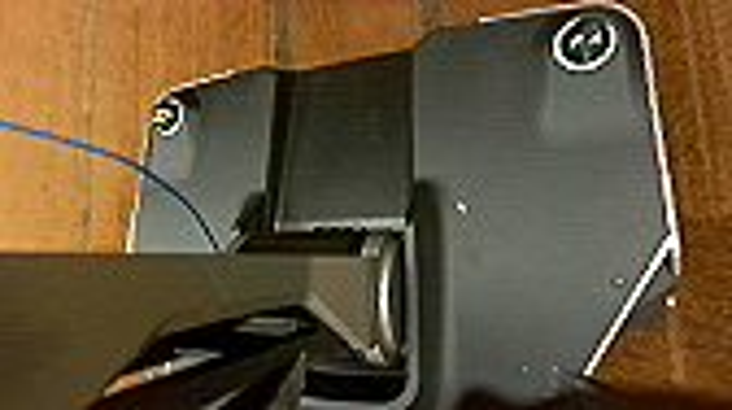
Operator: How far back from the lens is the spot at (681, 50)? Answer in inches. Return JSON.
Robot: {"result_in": 23}
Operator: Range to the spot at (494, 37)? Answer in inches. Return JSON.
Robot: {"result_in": 16}
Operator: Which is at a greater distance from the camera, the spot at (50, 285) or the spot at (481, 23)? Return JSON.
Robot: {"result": "spot at (481, 23)"}
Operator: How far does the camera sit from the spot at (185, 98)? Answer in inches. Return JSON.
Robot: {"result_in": 22}
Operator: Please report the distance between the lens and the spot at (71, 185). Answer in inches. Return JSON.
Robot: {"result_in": 40}
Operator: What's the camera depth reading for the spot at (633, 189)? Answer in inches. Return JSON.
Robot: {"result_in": 14}
